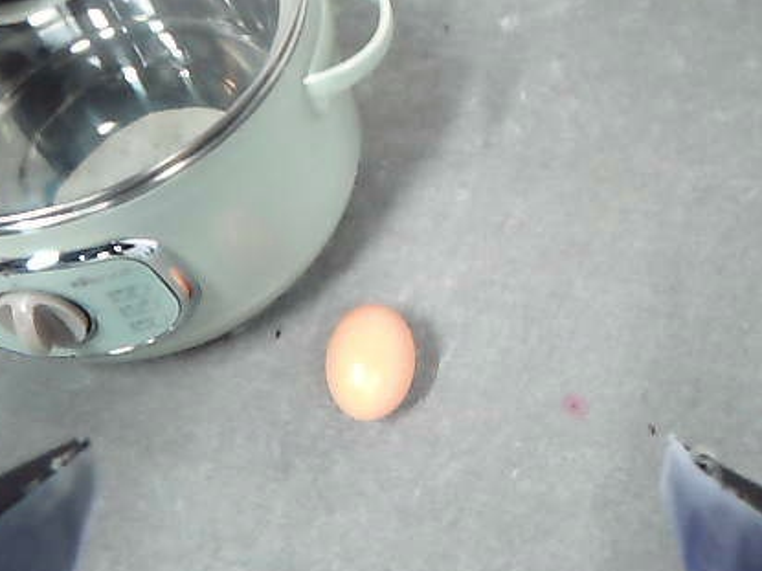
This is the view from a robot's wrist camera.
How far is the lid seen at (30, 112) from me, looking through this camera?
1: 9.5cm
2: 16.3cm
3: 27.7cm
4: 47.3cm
4
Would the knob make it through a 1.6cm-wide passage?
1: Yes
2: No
2
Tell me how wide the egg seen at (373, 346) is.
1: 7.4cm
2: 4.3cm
2
